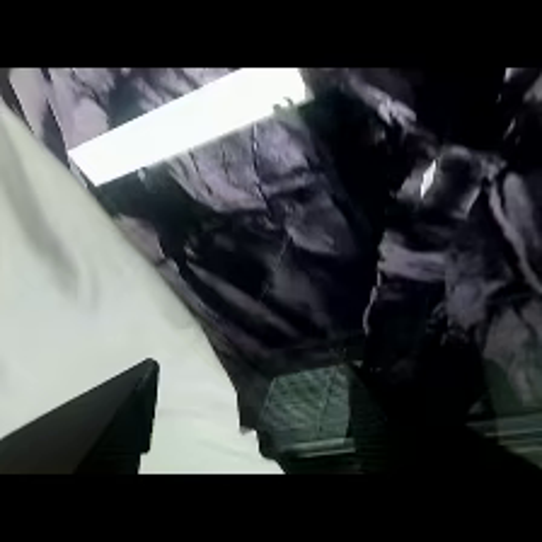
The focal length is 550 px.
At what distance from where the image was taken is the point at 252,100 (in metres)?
0.238

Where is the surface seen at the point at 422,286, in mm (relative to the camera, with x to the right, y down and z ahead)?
(90, -7, 269)

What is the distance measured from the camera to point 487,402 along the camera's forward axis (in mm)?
301

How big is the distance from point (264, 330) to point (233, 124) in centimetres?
11.9

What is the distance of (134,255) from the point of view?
1.017 feet

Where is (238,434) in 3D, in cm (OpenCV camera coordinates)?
(0.2, 9.2, 38.1)

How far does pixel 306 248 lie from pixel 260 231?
0.080ft

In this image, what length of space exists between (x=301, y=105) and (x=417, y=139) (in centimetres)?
5.0

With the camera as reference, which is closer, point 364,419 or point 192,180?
point 364,419

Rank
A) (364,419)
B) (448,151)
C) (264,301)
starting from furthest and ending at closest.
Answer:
(264,301) > (448,151) > (364,419)

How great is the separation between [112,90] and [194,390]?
0.194 meters

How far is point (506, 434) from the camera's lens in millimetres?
308

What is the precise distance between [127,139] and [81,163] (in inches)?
1.26

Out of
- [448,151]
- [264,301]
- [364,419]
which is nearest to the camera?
[364,419]

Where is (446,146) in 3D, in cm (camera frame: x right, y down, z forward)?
(8.6, -6.3, 22.6)

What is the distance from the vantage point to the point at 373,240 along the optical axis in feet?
0.859

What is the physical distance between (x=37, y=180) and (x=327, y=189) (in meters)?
0.154

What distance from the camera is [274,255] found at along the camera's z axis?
0.283m

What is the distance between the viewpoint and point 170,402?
38.1 centimetres

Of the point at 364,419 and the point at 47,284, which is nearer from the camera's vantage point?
the point at 364,419

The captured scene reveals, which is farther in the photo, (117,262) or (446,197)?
(117,262)

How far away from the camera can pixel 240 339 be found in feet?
1.073

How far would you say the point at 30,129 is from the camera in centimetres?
27.9
